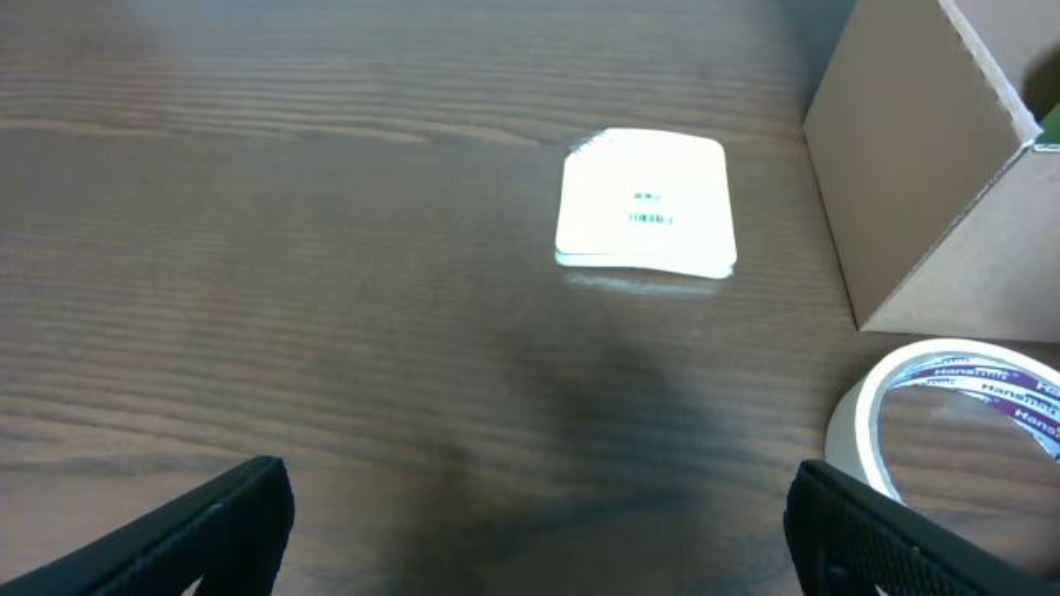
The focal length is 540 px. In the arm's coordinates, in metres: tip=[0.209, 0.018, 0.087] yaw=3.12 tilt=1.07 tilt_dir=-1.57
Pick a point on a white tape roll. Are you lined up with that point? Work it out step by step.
White tape roll: at (969, 366)
Going straight down, the gripper lands at: (538, 574)
Gap right in the image ≈ 0.156 m
Gap up in the image ≈ 0.065 m
Image right, in the arm's axes = (cos(yaw), sin(yaw)) = (cos(3.12), sin(3.12)) = (-1.000, 0.022)
Image up, in the arm's axes = (-sin(yaw), cos(yaw)) = (-0.022, -1.000)
Move = gap right * image right + gap up * image up = 0.156 * (-1.000, 0.022) + 0.065 * (-0.022, -1.000) = (-0.157, -0.062) m
Goal = tip + move = (0.209, 0.018) + (-0.157, -0.062) = (0.052, -0.044) m
Distance to move = sqrt((-0.157)^2 + (-0.062)^2) = 0.169 m
Lined up (within 0.02 m)? 0.169 >= 0.02, so no
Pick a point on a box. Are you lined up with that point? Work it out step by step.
Box: at (936, 158)
Going straight down, the gripper lands at: (538, 574)
Gap right in the image ≈ 0.133 m
Gap up in the image ≈ 0.114 m
Image right, in the arm's axes = (cos(yaw), sin(yaw)) = (cos(3.12), sin(3.12)) = (-1.000, 0.022)
Image up, in the arm's axes = (-sin(yaw), cos(yaw)) = (-0.022, -1.000)
Move = gap right * image right + gap up * image up = 0.133 * (-1.000, 0.022) + 0.114 * (-0.022, -1.000) = (-0.136, -0.111) m
Goal = tip + move = (0.209, 0.018) + (-0.136, -0.111) = (0.073, -0.093) m
Distance to move = sqrt((-0.136)^2 + (-0.111)^2) = 0.176 m
Lined up (within 0.02 m)? 0.176 >= 0.02, so no
